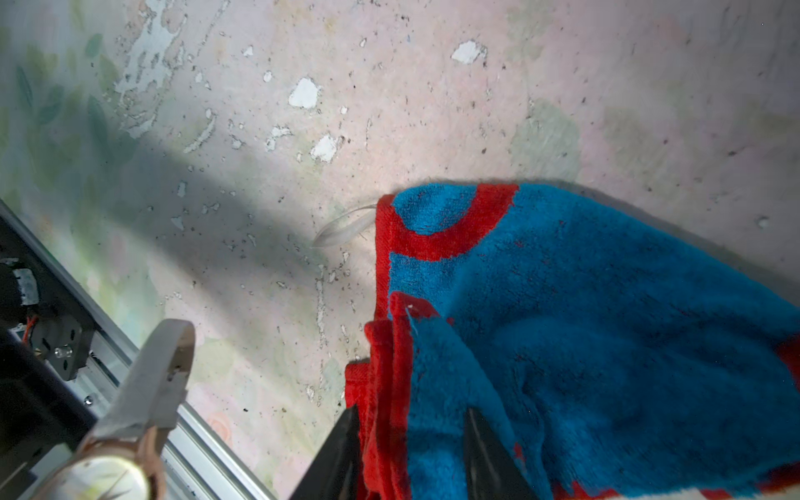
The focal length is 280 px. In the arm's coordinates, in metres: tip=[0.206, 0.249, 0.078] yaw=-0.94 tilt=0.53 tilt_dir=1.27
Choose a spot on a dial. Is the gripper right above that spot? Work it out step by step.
Dial: pixel (109, 477)
Spot straight below the gripper: (405, 419)
Offset right in the picture ≈ -0.072 m
Offset up in the picture ≈ -0.006 m
Picture right, in the arm's axes = (cos(yaw), sin(yaw)) = (cos(-0.94), sin(-0.94)) = (0.590, -0.808)
Picture up, in the arm's axes = (-sin(yaw), cos(yaw)) = (0.808, 0.590)
Move = offset right × picture right + offset up × picture up = -0.072 × (0.590, -0.808) + (-0.006) × (0.808, 0.590) = (-0.047, 0.055) m
Goal = tip + move = (0.206, 0.249) + (-0.047, 0.055) = (0.159, 0.304) m
Distance to move = √((-0.047)² + 0.055²) = 0.072 m
Lined up (within 0.02 m)? 0.072 ≥ 0.02, so no
